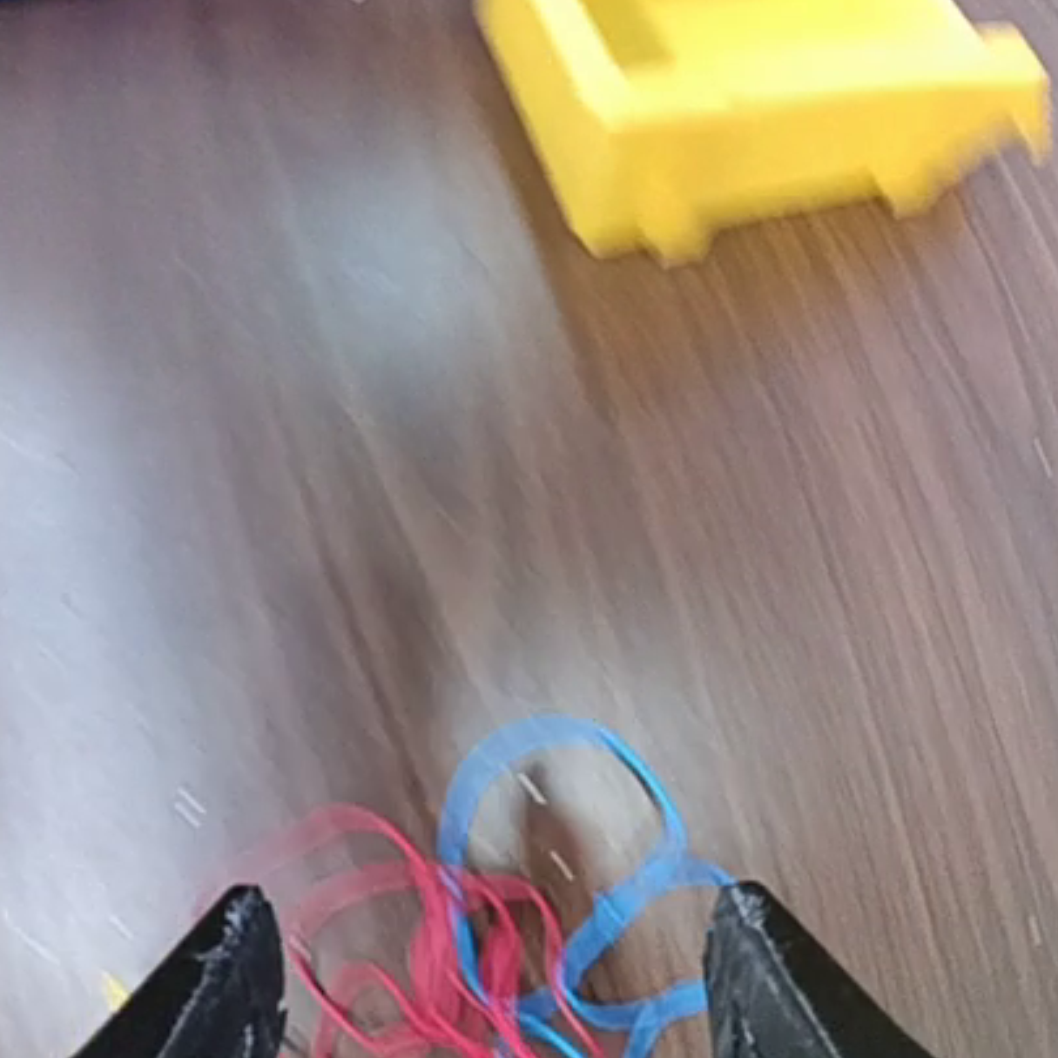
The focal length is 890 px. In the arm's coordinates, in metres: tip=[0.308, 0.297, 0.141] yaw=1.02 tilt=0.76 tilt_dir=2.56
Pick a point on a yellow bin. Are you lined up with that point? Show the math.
Yellow bin: pixel (724, 37)
Where the gripper would land, going straight down: (478, 843)
Offset right in the picture ≈ 0.093 m
Offset up in the picture ≈ 0.265 m
Picture right, in the arm's axes = (cos(yaw), sin(yaw)) = (cos(1.02), sin(1.02)) = (0.523, 0.852)
Picture up, in the arm's axes = (-sin(yaw), cos(yaw)) = (-0.852, 0.523)
Move = offset right · picture right + offset up · picture up = 0.093 · (0.523, 0.852) + 0.265 · (-0.852, 0.523) = (-0.177, 0.218) m
New position = tip + move = (0.308, 0.297) + (-0.177, 0.218) = (0.131, 0.515) m
Distance to move = √((-0.177)² + 0.218²) = 0.281 m
Lined up (within 0.02 m)? 0.281 ≥ 0.02, so no
